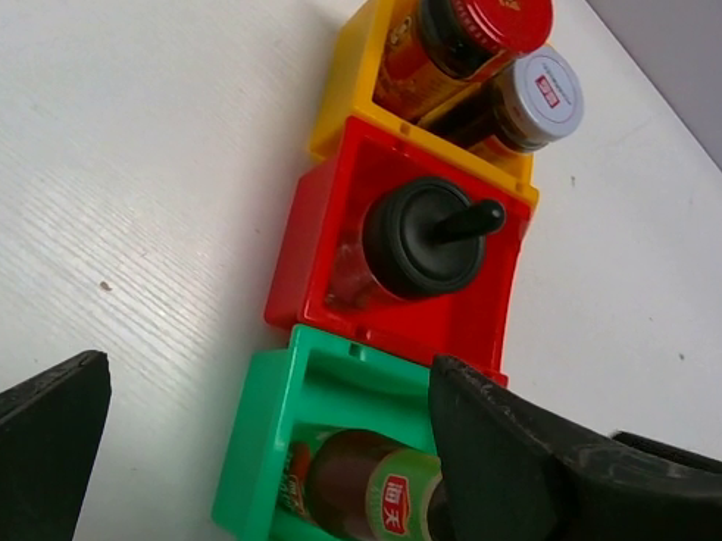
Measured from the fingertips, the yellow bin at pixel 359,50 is 0.253 m away.
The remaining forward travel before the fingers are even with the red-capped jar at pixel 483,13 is 0.207 m.
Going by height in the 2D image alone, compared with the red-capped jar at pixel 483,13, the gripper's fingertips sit lower.
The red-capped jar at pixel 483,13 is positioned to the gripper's right.
